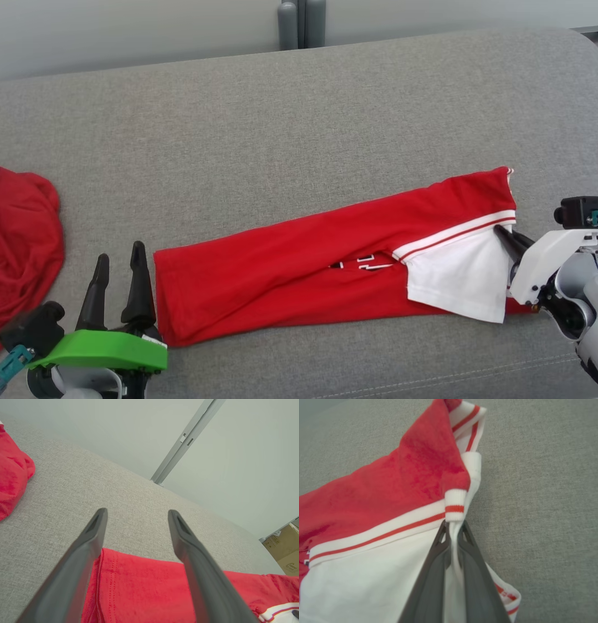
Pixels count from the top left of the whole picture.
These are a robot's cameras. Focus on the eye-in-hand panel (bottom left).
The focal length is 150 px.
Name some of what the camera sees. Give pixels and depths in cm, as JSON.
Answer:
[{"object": "garment", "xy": [145, 585], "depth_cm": 19.0}, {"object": "cardboard box", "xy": [295, 551], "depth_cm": 100.9}]

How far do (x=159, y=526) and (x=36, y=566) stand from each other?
0.651ft

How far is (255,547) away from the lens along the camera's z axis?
51.5 centimetres

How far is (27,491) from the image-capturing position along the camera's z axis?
17.9cm

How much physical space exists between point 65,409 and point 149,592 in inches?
23.62

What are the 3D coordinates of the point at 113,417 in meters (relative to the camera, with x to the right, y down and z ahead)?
(-0.131, -0.338, 0.526)

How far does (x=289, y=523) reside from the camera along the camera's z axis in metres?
1.12

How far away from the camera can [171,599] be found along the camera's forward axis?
198 millimetres

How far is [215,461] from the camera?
72.9 cm

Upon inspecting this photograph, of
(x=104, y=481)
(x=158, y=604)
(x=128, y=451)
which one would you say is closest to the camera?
(x=158, y=604)

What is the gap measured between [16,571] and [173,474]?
71.6cm

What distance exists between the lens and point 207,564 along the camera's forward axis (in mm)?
74

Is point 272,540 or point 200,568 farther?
point 272,540

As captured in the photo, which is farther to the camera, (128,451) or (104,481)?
(128,451)

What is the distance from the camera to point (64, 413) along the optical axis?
0.48m

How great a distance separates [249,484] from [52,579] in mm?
963

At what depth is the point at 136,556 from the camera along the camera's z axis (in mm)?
211

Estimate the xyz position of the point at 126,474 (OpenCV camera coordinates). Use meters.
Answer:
(-0.057, -0.089, 0.367)
